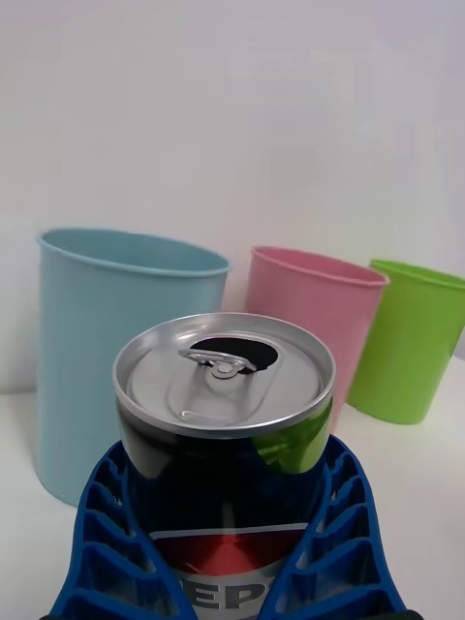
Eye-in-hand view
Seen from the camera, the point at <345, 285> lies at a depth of 38.4 centimeters.
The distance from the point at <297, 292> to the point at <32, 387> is 35.2 centimeters.
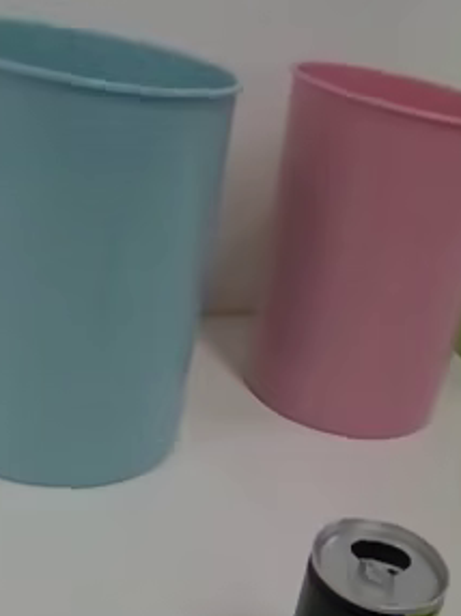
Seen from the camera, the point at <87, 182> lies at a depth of 41.8 centimeters.
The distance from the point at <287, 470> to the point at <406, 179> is 19.6 centimeters.
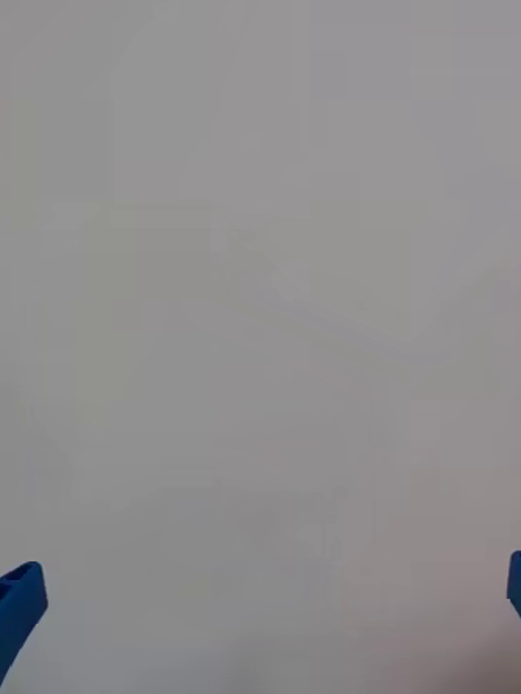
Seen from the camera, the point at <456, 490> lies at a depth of 29.0 centimeters.
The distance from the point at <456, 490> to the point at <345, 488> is 6.0 centimeters.
